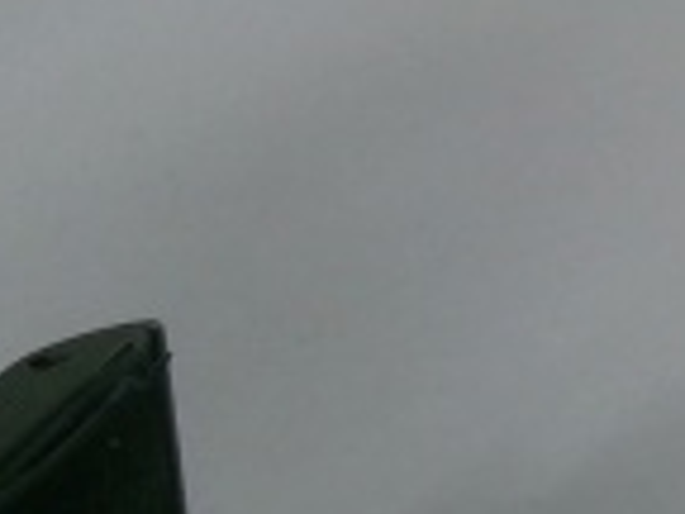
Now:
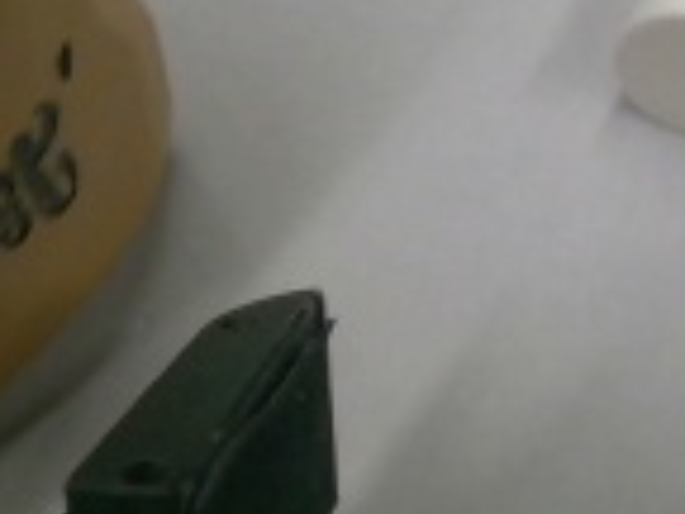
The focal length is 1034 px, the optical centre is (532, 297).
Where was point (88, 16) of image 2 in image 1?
out of view
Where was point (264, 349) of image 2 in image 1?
on the gripper
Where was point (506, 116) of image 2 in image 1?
out of view
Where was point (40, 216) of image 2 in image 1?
out of view
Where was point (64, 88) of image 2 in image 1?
out of view
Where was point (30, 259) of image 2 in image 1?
out of view
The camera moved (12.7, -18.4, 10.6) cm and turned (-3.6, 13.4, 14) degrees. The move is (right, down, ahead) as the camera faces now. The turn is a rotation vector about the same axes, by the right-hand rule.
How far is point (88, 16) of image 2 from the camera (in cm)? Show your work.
In image 1: out of view, so can't triangulate
Depth ≈ 10.9 cm
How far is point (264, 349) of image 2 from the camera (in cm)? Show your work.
In image 1: it moves with the camera, so can't triangulate
Depth ≈ 8.5 cm
